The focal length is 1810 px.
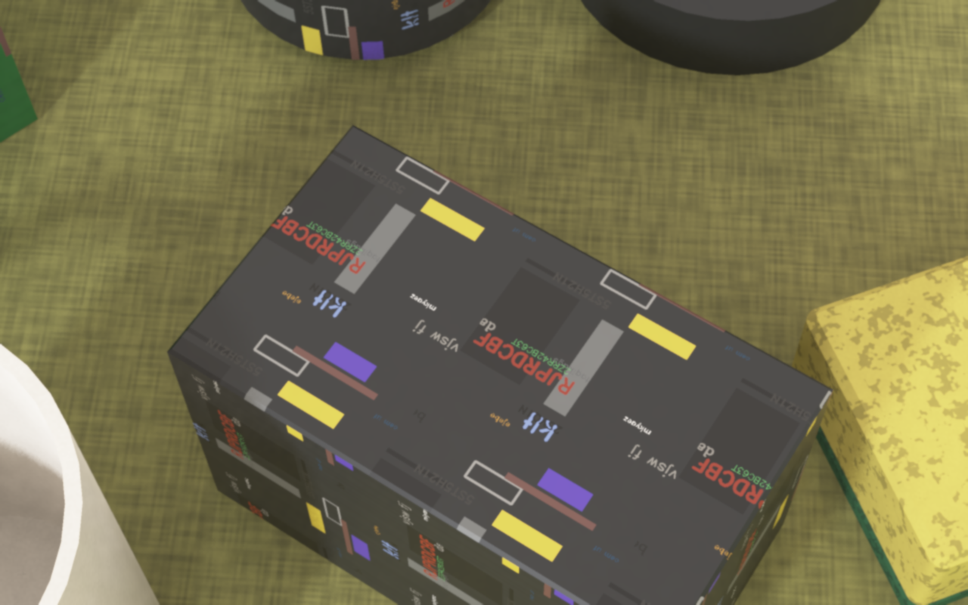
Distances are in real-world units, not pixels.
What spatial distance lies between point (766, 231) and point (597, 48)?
0.071 m

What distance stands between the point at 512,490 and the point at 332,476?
4.0 centimetres

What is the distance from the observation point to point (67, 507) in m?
0.318

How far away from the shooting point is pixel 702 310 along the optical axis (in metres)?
0.450

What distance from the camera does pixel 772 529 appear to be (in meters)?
0.401

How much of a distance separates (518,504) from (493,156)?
0.484 feet

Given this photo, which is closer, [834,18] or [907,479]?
[907,479]

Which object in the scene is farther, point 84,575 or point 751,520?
point 751,520

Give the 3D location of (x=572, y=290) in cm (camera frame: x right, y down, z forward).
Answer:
(1.8, -0.2, 36.8)

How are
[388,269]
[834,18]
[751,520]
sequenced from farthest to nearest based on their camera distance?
1. [834,18]
2. [388,269]
3. [751,520]

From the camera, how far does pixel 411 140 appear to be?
47.4 cm

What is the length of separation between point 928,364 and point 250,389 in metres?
0.153

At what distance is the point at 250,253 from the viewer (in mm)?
373

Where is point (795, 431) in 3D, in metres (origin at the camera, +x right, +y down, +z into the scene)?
(0.061, 0.025, 0.352)

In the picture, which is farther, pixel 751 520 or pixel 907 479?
pixel 907 479

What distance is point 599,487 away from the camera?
1.139 ft

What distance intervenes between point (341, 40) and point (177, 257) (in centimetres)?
7.1

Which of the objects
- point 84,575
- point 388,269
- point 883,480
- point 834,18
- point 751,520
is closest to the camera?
point 84,575

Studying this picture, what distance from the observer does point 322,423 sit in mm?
354

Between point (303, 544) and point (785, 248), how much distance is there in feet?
0.467

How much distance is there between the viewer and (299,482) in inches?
15.04

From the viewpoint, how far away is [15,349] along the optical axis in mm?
446

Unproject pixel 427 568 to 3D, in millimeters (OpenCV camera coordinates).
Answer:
(-12, 55, 376)
